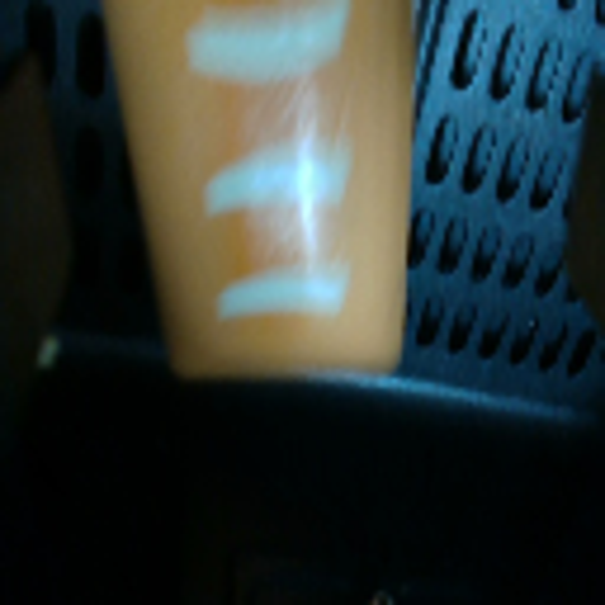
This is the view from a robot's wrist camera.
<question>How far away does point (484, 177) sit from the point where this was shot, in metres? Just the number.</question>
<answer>0.167</answer>
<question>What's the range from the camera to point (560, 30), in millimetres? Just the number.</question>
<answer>154</answer>
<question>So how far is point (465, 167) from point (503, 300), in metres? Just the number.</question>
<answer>0.034</answer>
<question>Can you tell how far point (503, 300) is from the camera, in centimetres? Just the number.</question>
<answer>17.9</answer>
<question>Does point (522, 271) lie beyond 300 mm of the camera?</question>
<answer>Nope</answer>
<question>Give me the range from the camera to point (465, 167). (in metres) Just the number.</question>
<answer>0.168</answer>
